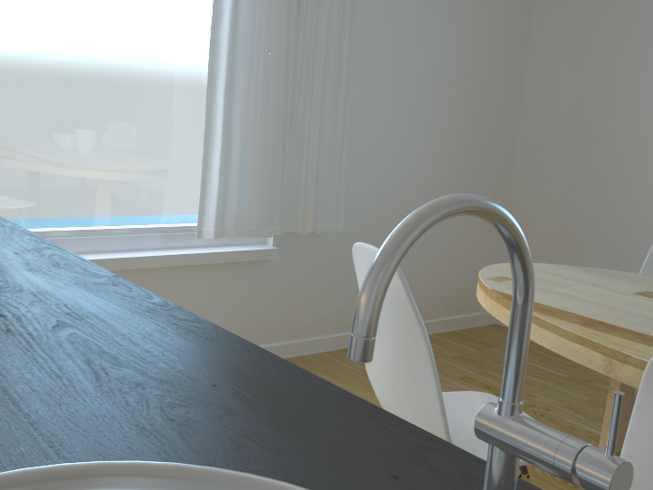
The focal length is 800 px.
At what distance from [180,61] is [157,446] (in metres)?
2.84

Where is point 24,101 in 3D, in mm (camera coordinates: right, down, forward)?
(-1110, -528, 2851)

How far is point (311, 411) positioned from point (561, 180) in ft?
13.1

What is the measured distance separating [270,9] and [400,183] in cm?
121

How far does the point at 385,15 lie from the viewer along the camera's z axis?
12.5 ft

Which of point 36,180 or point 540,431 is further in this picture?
point 36,180

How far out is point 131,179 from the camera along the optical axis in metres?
3.20

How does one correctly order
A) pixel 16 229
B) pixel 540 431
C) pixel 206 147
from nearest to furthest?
pixel 540 431 → pixel 16 229 → pixel 206 147

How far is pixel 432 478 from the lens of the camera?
0.58 metres

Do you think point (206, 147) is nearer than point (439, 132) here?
Yes

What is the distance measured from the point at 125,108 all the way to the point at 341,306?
1.49 metres

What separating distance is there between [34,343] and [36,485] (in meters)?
0.29

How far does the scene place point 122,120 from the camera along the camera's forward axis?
3.12 meters

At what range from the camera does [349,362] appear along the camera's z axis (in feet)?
12.6

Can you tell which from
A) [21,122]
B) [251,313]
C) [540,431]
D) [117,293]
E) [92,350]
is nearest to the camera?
[540,431]

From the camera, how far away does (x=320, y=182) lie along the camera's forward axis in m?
3.63

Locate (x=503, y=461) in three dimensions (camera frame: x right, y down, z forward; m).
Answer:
(0.11, 0.14, 0.52)

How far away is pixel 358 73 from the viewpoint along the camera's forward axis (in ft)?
12.3

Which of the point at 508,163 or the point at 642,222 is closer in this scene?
the point at 642,222

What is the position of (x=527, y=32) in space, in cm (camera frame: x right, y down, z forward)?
(113, -120, 452)

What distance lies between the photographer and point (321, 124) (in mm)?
3551

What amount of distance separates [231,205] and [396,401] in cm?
165

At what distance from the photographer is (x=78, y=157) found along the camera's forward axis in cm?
303
